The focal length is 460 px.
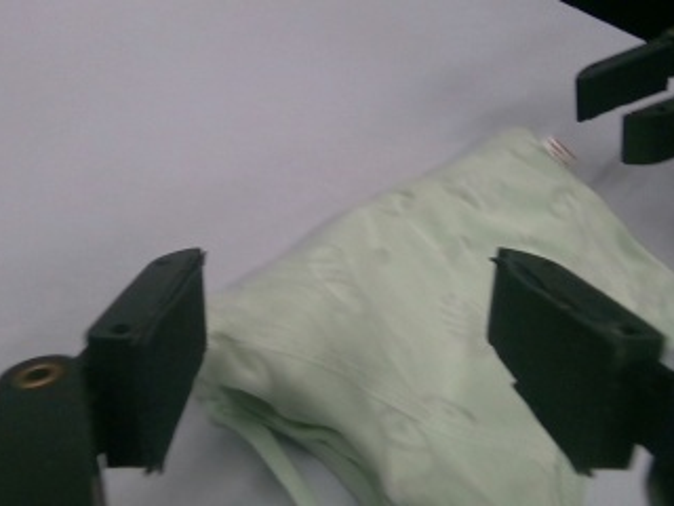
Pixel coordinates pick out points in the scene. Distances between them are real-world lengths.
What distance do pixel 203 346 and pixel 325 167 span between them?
138 mm

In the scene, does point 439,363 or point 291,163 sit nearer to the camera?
point 439,363

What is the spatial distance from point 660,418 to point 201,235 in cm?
15.0

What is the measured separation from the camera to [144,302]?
0.073 meters

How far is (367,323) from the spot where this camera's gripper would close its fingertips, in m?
0.057

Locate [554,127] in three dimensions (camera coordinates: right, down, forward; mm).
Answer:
(135, -78, 295)

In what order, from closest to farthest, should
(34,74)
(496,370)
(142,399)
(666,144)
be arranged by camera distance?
1. (142,399)
2. (496,370)
3. (666,144)
4. (34,74)

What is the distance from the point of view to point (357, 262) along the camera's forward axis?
0.179 meters

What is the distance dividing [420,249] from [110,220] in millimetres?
124

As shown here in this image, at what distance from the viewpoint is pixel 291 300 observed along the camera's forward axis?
160mm

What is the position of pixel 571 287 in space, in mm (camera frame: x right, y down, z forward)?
(43, 6, 88)

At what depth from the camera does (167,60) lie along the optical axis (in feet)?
0.808

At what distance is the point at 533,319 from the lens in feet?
0.294

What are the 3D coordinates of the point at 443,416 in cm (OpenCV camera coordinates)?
(3.5, 5.4, 15.4)

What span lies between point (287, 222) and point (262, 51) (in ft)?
0.462

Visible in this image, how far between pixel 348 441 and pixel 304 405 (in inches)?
0.70

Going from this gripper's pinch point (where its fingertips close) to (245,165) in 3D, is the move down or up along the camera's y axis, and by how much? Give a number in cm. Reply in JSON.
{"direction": "up", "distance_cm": 4.7}

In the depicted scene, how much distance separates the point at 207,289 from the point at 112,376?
0.100m

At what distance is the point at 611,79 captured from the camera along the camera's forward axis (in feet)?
0.732

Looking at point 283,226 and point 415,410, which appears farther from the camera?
point 283,226

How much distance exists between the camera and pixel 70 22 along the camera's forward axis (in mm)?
249

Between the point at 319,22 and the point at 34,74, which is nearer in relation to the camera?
the point at 34,74

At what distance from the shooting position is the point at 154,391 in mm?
67

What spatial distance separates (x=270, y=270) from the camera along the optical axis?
6.52 inches

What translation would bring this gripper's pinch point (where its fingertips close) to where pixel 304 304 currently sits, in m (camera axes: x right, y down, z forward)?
(-0.012, 0.011, 0.047)

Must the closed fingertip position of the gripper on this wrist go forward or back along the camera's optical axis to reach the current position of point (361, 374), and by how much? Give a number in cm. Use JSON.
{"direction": "forward", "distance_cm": 4.1}

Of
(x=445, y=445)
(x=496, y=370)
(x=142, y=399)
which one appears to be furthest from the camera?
(x=496, y=370)
